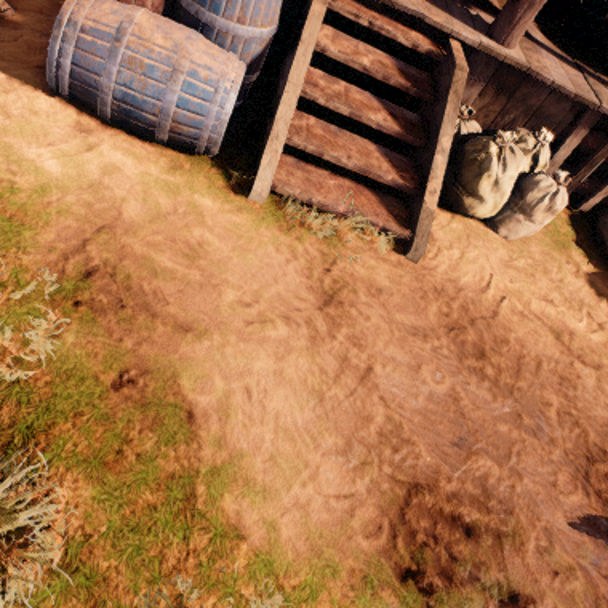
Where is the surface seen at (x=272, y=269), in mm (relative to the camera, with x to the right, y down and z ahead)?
(-183, -206, 2962)

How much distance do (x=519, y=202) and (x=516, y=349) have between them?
1409 millimetres

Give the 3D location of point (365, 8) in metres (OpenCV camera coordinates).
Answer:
(0.48, -2.30, 3.87)

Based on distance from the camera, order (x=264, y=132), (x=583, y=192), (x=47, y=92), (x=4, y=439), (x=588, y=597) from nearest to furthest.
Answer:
(x=4, y=439)
(x=588, y=597)
(x=47, y=92)
(x=264, y=132)
(x=583, y=192)

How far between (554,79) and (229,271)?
11.0 ft

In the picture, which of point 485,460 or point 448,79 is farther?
point 448,79

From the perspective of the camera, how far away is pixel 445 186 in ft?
13.8

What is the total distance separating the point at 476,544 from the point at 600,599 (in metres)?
0.75

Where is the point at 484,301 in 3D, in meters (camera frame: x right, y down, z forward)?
(1.29, -0.03, 3.69)

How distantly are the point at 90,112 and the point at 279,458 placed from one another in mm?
2272

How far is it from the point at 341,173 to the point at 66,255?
6.96 feet

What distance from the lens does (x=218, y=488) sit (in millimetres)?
2160

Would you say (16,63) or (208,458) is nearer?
(208,458)

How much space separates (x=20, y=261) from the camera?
2275mm

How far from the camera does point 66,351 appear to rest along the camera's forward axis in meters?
2.18

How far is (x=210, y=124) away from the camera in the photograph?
2.96 metres

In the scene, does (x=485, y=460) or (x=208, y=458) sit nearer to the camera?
(x=208, y=458)

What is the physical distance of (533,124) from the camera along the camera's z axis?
4.61 meters

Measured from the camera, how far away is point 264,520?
219 cm

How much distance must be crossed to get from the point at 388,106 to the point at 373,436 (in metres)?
2.51

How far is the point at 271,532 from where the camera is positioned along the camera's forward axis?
2.18 meters

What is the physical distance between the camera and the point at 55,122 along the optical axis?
9.29 feet

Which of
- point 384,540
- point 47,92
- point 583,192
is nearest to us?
point 384,540
